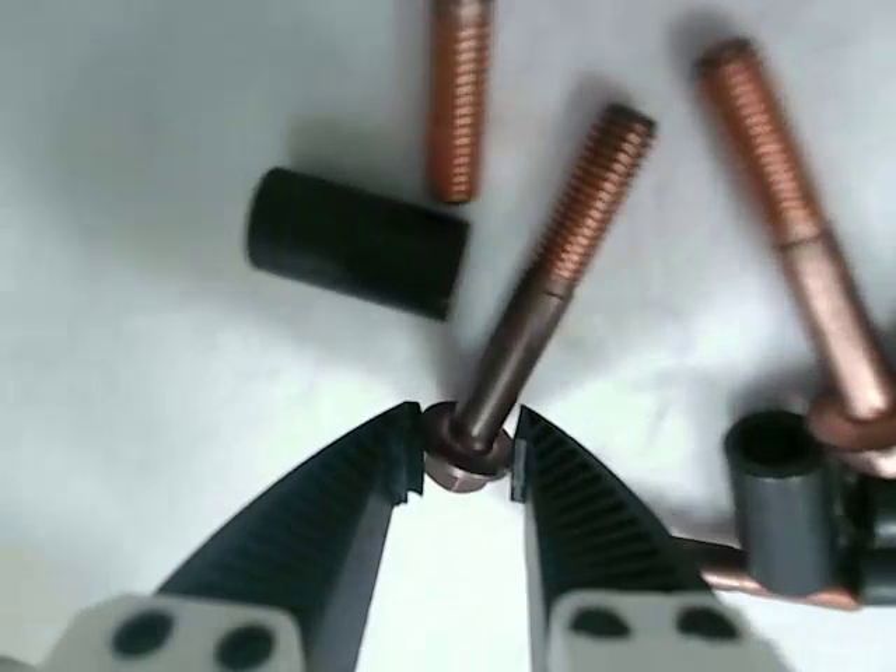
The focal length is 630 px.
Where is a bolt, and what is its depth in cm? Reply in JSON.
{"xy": [539, 300], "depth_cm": 11.9}
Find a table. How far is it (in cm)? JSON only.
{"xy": [128, 422], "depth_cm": 16.2}
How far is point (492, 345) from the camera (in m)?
0.128
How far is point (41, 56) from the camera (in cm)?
11.7
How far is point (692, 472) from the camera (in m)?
0.140
